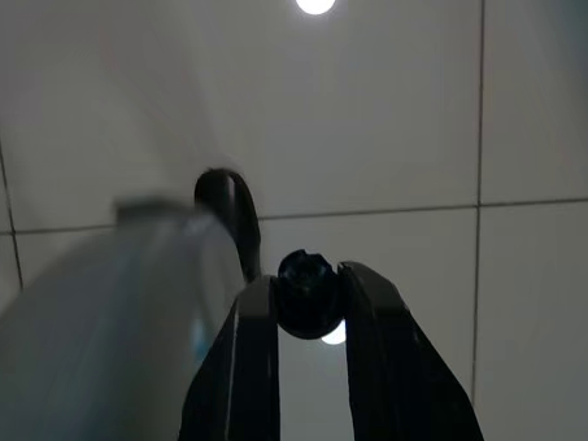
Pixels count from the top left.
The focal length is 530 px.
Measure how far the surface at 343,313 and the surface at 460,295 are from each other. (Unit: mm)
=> About 565 mm apart.
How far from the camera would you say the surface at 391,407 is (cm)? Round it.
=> 7 cm or so.
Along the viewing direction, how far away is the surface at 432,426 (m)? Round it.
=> The camera is 0.07 m from the surface at 432,426.
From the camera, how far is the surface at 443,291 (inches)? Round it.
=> Estimated at 25 in.
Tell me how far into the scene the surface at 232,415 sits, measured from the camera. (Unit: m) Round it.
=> Roughly 0.07 m.
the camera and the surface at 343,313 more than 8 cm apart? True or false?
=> True.
